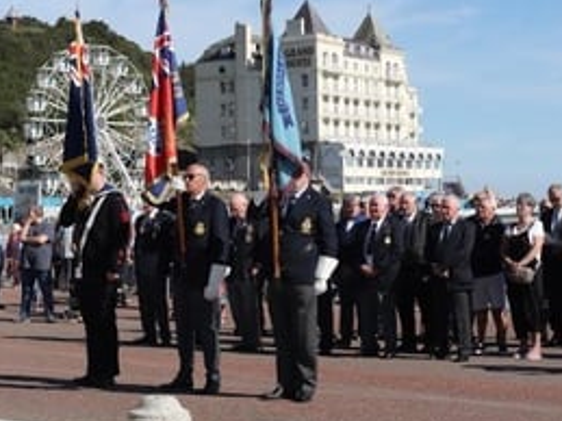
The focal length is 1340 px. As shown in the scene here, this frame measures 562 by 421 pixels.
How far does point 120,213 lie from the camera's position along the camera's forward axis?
1410cm

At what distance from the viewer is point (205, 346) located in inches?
531

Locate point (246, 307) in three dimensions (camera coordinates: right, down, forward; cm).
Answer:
(-47, 131, 1814)

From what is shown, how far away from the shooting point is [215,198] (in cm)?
1408

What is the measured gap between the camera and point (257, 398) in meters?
13.2

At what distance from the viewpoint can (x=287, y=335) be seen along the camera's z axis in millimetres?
12950

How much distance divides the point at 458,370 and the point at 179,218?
396 cm

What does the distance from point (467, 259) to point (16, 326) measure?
9480mm

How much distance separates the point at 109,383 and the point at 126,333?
7.61 meters

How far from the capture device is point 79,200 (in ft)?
47.6

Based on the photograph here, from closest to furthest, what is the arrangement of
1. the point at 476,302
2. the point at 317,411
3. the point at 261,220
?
the point at 317,411
the point at 261,220
the point at 476,302

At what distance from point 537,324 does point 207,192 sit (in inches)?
198

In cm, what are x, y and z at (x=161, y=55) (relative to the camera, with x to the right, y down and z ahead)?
(-168, -217, 1884)

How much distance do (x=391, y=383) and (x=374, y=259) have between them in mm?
3208

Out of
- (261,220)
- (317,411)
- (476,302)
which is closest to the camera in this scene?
(317,411)

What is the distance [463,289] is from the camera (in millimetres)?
16948

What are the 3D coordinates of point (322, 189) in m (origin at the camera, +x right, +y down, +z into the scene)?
(0.42, -0.21, 13.84)

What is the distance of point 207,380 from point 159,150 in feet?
19.7

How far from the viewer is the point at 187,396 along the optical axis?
13309mm

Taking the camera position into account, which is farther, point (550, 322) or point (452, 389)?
point (550, 322)

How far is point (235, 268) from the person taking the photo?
18.2 meters

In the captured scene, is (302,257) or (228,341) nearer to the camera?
(302,257)
